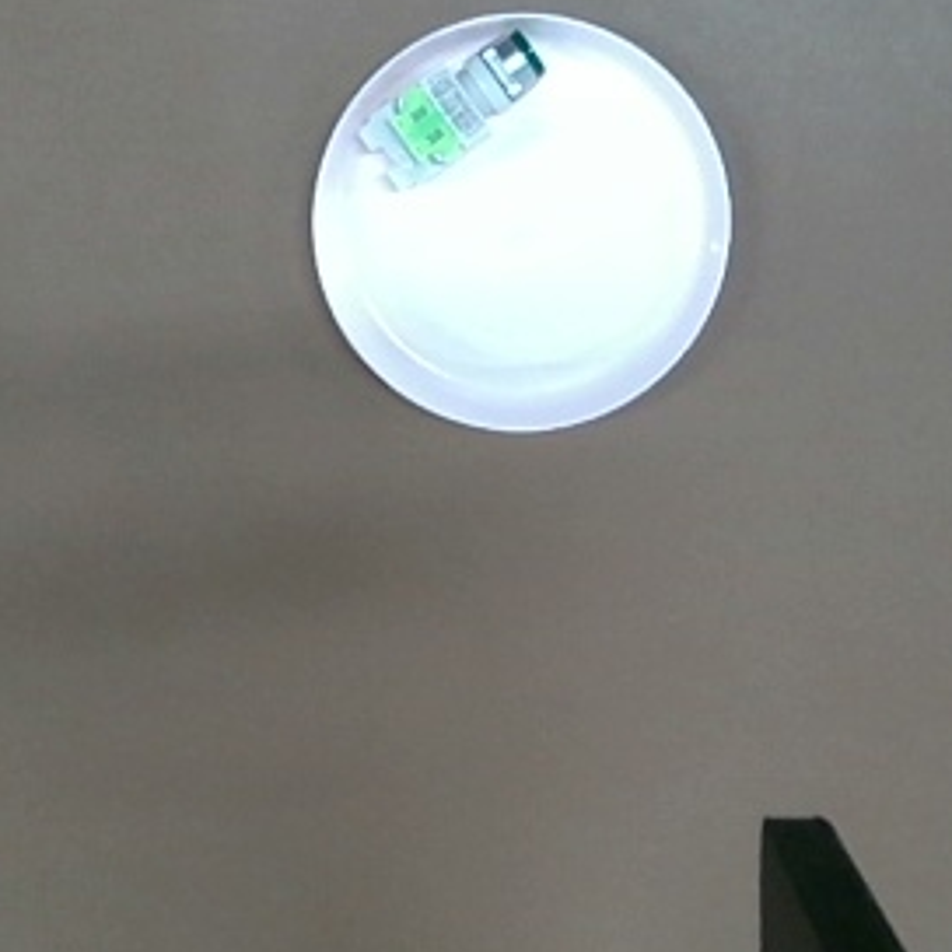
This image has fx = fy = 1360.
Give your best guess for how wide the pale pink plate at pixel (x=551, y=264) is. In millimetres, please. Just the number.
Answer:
186
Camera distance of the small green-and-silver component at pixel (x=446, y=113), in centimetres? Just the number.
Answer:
58.1
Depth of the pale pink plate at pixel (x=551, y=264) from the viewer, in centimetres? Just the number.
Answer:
61.6
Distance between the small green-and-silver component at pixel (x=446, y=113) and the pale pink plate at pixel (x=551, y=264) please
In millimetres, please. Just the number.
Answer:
85
